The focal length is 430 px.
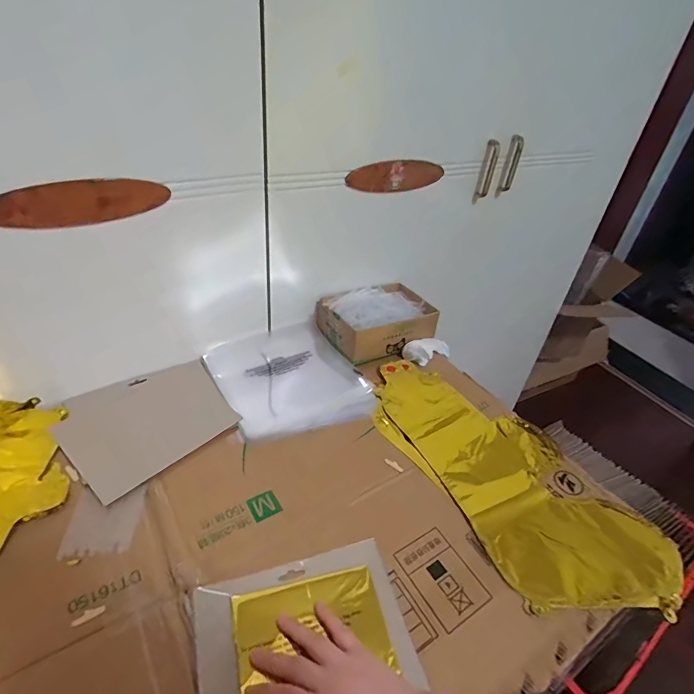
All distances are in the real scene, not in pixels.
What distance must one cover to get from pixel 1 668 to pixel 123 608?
0.095 metres

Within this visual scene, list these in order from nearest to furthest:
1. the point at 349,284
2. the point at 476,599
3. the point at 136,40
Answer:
the point at 476,599 → the point at 136,40 → the point at 349,284

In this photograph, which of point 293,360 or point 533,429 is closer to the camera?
point 533,429

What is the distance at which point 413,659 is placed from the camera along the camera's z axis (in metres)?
0.403

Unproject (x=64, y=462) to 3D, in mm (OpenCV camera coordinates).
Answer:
(-352, 143, 532)

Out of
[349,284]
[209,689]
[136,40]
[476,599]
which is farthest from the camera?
[349,284]

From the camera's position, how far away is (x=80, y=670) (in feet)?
1.214

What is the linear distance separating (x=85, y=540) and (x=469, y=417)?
0.527m

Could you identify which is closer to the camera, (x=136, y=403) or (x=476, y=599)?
(x=476, y=599)

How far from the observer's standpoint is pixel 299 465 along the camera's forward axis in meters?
0.570

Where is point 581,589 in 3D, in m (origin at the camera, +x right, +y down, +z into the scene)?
(0.263, 0.272, 0.478)

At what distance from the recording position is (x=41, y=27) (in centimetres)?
55.6

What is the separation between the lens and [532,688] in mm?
400

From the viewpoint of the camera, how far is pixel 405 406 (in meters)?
0.674

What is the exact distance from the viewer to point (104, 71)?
590mm

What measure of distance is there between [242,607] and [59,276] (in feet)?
1.622

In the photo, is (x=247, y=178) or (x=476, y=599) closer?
(x=476, y=599)

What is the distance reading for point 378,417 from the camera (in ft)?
2.110

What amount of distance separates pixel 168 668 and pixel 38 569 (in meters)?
0.174

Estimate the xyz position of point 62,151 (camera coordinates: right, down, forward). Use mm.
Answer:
(-414, -285, 621)

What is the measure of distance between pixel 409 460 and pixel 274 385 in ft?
1.122

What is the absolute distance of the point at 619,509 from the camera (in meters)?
0.570

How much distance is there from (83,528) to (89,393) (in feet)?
0.737
